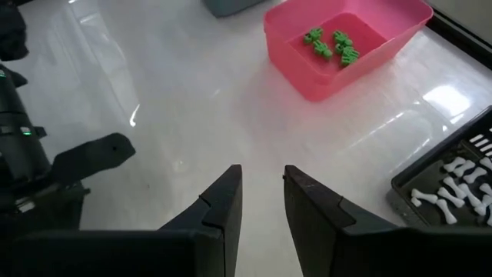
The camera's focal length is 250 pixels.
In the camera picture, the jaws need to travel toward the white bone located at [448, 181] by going down.
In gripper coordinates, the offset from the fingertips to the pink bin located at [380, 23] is 190mm right, 87mm up and 312mm forward.
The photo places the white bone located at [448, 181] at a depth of 276mm.
